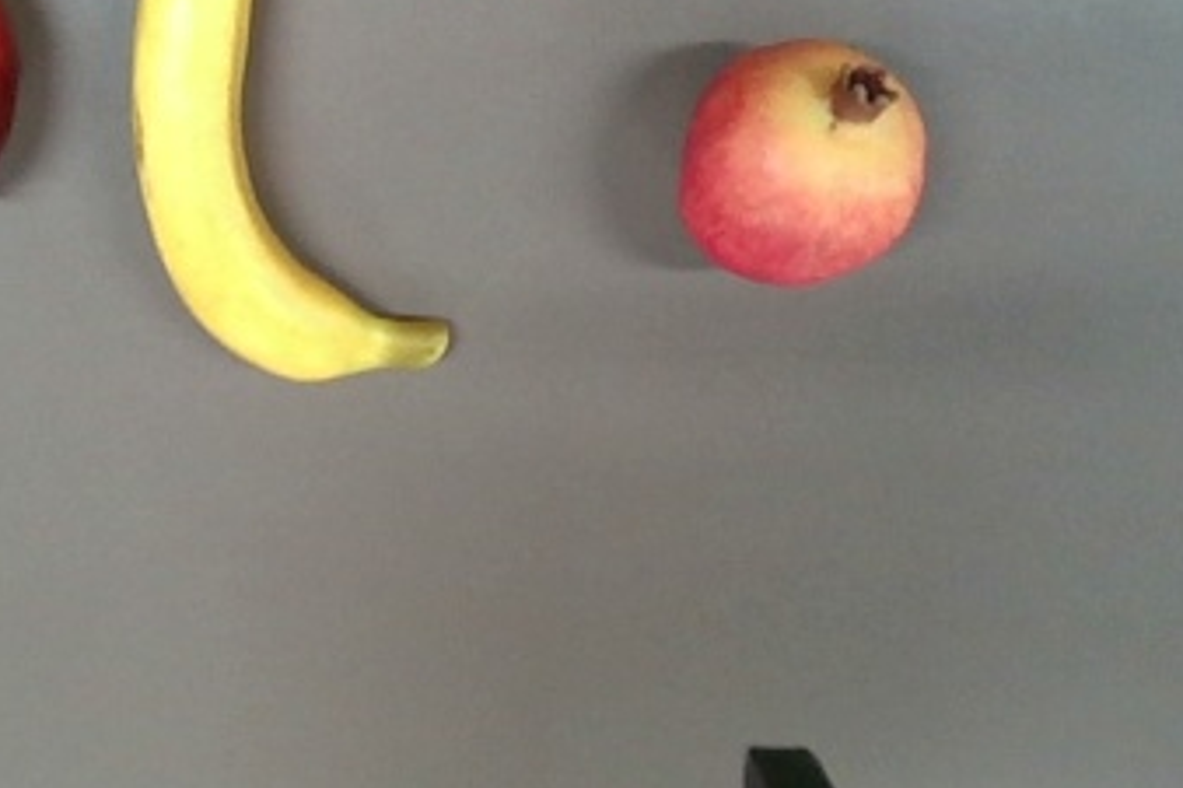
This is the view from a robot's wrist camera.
### What depth does the camera see the banana at in m? Roughly is fine.
about 0.47m

### What width must the gripper clear to close on the apple at column 810, row 148 in m? Roughly is fine.
about 0.07m

### From where this photo was taken, how far away is the apple at column 810, row 148 in m? Roughly is fine.
about 0.41m

### Find the distance between the apple at column 810, row 148 and the banana at column 264, row 306. Measure in m. Roughly is fine.
about 0.19m

